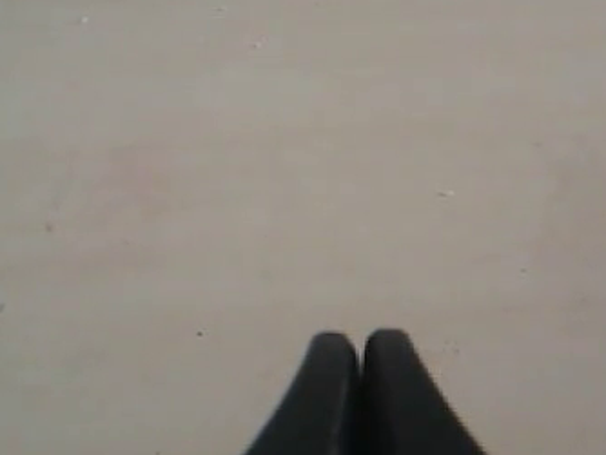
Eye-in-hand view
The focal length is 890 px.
Between the point at (x=374, y=174) and the point at (x=33, y=17), the greater distance from the camera belongs to the point at (x=33, y=17).
The segment joining the point at (x=563, y=189) and the point at (x=519, y=381) has a length of 0.123 m.
Measured from the camera, the point at (x=563, y=189) is 0.425 m away.
The distance between the lens and the point at (x=519, y=381) is 0.339 m.
From where the picture was taken, the point at (x=380, y=376) is about 0.102 m away.
